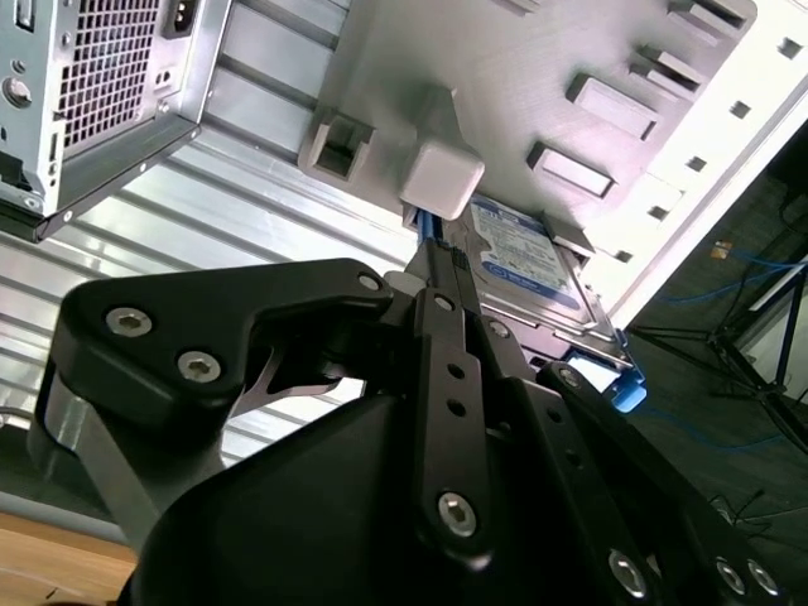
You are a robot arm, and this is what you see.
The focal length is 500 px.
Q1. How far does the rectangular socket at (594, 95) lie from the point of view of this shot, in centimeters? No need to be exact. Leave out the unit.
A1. 30

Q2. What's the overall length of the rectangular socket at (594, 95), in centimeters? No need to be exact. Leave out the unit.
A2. 6

